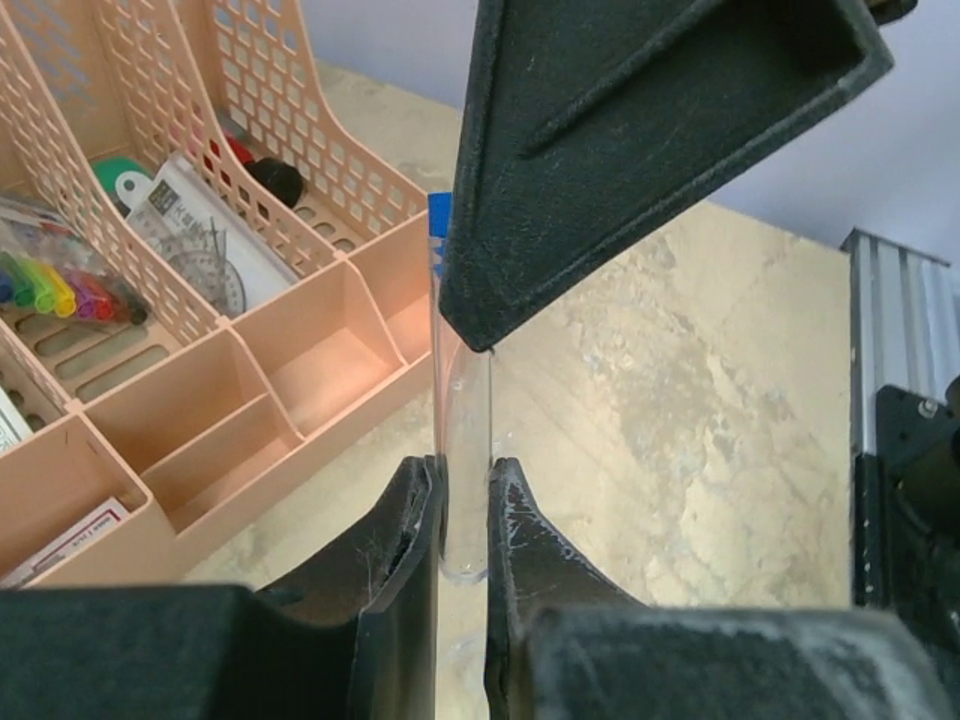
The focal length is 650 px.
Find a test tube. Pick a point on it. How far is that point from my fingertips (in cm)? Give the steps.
Where the fingertips would meet: at (469, 475), depth: about 14.8 cm
Test tube: at (464, 374), depth: about 12.8 cm
Forward = object depth - fingertip depth = 12.8 - 14.8 = -2.0 cm
Right of the fingertips: about 0.0 cm
Down from the fingertips: about -2.3 cm
Distance = sqrt(forward^2 + right^2 + down^2) = sqrt((-2.0)^2 + 0.0^2 + (-2.3)^2) = 3.0 cm
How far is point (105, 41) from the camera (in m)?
0.44
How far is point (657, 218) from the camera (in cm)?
10.8
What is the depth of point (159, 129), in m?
0.47
